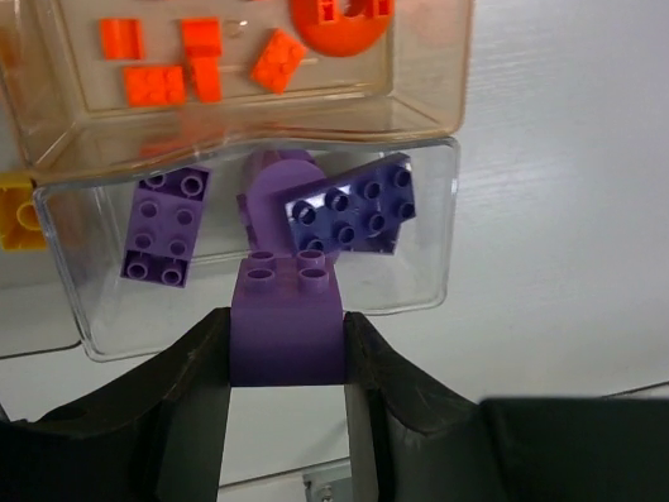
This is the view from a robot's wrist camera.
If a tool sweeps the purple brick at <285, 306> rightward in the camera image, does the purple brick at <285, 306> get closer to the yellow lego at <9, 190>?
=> no
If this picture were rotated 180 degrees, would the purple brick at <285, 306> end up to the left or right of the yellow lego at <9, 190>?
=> left
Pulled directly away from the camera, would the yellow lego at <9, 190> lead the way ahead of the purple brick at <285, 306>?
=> yes
